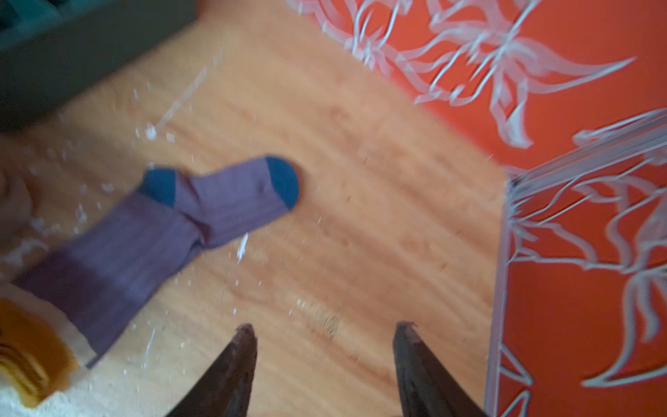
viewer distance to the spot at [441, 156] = 45.4 cm
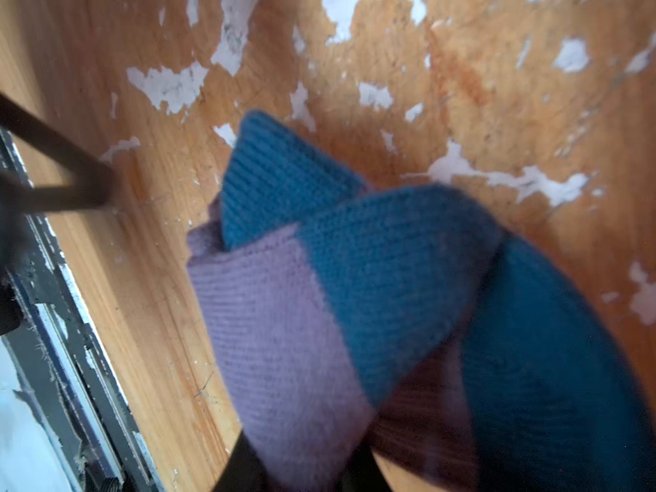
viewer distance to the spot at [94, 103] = 10.9 cm
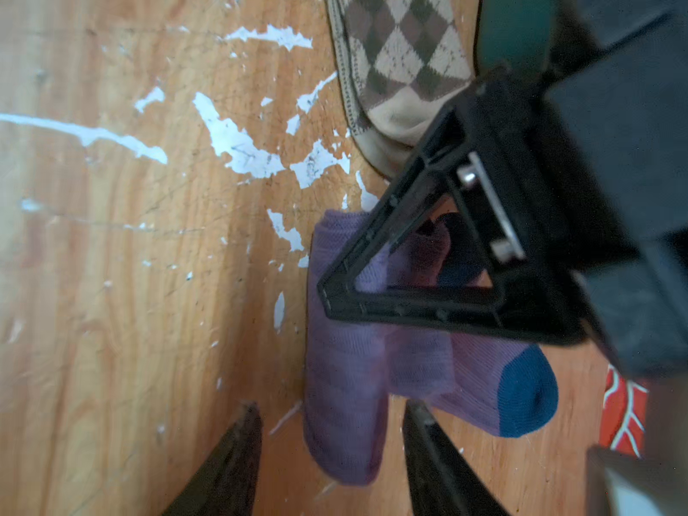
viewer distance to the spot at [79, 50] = 8.0 cm
